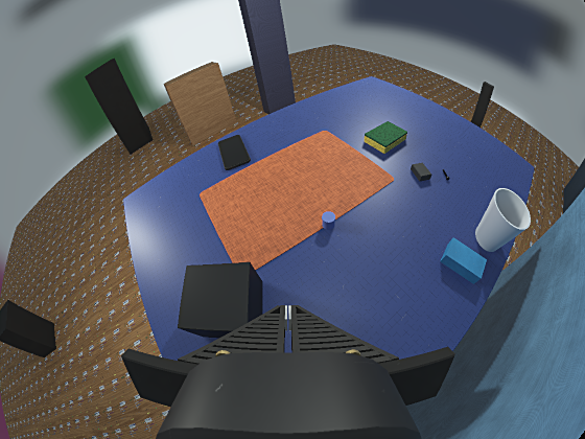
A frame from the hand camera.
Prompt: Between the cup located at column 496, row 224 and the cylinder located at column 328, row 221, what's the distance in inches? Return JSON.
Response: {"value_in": 12.0}

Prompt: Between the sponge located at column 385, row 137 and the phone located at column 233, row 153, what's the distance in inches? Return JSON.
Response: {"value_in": 15.4}

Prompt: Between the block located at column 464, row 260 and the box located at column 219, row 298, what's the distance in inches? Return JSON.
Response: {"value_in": 15.2}

